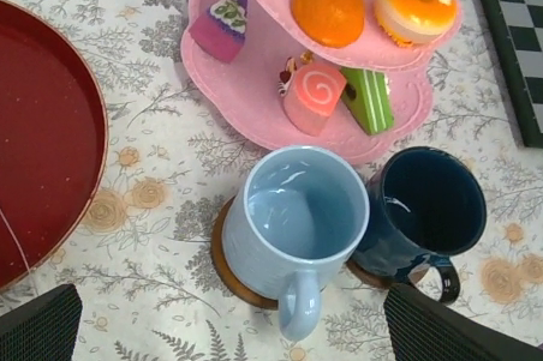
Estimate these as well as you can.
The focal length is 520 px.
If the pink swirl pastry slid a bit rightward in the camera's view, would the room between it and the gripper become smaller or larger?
Larger.
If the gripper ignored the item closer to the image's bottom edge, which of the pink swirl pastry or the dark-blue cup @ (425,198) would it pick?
The pink swirl pastry.
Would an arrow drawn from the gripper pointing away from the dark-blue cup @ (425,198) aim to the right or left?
Left.
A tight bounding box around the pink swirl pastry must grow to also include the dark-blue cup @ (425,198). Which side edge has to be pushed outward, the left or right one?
Right.
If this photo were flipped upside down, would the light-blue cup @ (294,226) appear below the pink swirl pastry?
No.
